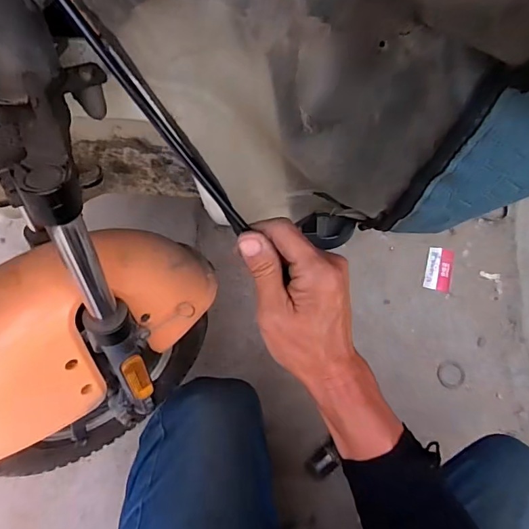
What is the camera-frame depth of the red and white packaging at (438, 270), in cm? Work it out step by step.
Edges: (442, 248), (435, 291)
Physical span across the line of sight ≈ 9.1 cm
Span in the image = √((442 − 435)² + (291 − 248)²) = 44 px
Focal length ≈ 440 px
Distance from the camera = focal length × physical span / span in the image = 440 × 9.1 / 44 = 91.0 cm
